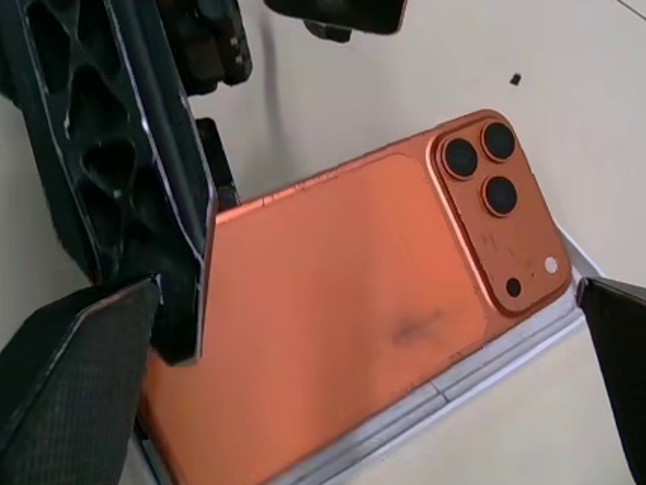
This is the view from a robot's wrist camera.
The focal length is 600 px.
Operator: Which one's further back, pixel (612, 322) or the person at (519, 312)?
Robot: person not visible
Operator: Give the pixel coordinates of a phone.
Robot: (353, 315)
Operator: Next, the distance between pixel (474, 370) and pixel (414, 357). Round it. Spell it out.
Robot: four centimetres
